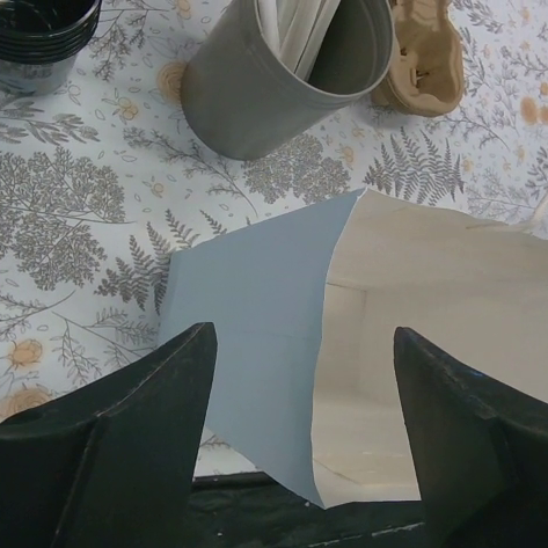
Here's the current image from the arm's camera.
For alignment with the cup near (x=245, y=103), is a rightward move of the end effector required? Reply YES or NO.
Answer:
NO
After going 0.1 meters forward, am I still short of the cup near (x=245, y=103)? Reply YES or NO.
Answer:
YES
